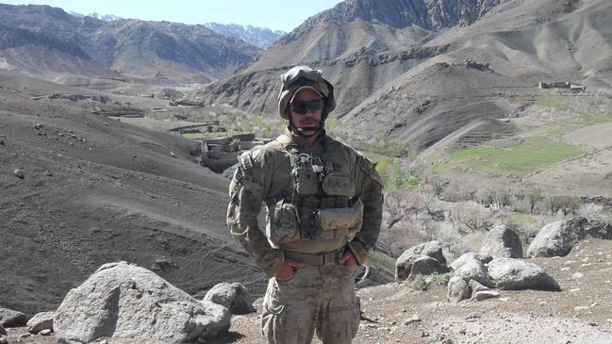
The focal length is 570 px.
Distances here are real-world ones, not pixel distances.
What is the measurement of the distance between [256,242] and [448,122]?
55893 mm

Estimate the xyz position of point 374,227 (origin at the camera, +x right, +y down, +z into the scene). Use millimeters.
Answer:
(547, 442, 4508)

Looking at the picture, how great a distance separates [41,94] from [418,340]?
6700 centimetres

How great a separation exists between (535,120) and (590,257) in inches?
1878

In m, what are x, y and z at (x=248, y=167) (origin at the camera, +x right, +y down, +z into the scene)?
(-0.42, -0.03, 4.10)

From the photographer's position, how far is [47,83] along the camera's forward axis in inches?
2884

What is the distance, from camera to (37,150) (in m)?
20.7

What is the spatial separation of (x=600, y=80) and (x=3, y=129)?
74.8 meters

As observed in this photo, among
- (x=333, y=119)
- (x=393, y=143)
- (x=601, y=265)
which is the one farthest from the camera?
(x=333, y=119)

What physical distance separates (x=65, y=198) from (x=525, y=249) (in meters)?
14.1

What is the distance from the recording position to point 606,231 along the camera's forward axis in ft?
38.8

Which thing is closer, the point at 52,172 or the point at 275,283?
the point at 275,283

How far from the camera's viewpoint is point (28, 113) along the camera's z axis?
96.0 feet

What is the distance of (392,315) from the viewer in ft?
25.7

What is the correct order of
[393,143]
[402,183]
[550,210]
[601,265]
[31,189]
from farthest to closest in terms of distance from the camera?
[393,143]
[402,183]
[550,210]
[31,189]
[601,265]

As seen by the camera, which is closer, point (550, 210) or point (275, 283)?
point (275, 283)

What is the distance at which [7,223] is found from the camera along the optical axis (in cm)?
1425

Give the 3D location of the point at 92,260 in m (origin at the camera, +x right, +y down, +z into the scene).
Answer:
(-5.24, 2.18, 13.95)

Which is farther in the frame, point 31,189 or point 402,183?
point 402,183

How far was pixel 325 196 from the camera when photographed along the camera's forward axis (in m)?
4.23

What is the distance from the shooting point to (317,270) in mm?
4180

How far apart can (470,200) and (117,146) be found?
21.2 metres

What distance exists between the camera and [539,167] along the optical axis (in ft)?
129
